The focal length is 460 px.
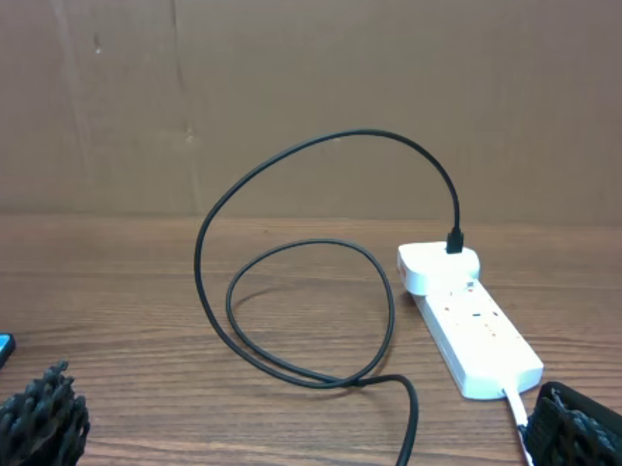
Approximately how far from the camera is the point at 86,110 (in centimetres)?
58.4

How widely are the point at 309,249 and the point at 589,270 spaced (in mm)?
316

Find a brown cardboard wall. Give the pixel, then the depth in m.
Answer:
(288, 83), 0.560 m

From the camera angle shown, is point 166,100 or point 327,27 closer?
point 327,27

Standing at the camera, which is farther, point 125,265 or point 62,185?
point 62,185

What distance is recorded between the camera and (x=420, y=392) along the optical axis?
34.0 centimetres

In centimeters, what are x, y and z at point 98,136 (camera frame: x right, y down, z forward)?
(-27.8, -12.6, 59.9)

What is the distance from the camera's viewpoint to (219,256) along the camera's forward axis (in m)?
0.535

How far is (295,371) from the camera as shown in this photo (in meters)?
0.357

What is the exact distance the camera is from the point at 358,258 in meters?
0.528

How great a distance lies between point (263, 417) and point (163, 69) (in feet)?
1.422

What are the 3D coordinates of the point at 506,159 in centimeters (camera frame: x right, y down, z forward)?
(25.3, -9.5, 58.8)

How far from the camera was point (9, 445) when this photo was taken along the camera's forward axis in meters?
0.071

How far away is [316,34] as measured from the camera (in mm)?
534

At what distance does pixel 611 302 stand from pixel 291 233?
359 millimetres

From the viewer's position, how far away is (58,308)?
0.437 m

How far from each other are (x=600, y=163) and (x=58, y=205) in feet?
2.417
